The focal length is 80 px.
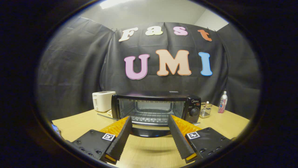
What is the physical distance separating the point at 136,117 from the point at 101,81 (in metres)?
0.751

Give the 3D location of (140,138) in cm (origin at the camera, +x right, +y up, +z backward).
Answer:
(-4.2, -24.3, -24.3)

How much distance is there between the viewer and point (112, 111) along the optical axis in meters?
0.256

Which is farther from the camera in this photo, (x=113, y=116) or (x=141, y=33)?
(x=141, y=33)

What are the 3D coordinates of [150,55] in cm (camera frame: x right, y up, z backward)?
(-0.8, 39.3, -75.7)

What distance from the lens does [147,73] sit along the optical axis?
77.2cm

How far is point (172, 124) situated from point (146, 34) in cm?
110.5

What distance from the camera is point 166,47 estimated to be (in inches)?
28.51

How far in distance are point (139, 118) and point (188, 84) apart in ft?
1.943

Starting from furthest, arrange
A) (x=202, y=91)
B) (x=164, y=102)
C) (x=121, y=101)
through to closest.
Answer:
(x=202, y=91), (x=121, y=101), (x=164, y=102)

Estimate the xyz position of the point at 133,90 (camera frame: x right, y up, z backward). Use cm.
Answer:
(-19.0, -3.9, -81.1)

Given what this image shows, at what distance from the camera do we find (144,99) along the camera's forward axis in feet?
0.831

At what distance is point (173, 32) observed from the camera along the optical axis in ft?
2.310

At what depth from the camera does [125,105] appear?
32.5 cm

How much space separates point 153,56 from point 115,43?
664mm

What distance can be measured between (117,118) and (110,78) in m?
0.732

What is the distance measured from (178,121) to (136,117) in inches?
12.33

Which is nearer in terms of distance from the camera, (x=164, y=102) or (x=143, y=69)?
(x=164, y=102)

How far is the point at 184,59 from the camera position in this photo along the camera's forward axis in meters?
0.693

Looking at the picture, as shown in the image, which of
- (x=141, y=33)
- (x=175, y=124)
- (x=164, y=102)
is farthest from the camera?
(x=141, y=33)

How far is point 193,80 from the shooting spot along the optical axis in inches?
27.29

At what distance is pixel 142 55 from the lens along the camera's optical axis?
30.45 inches

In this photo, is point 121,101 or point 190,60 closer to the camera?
point 121,101
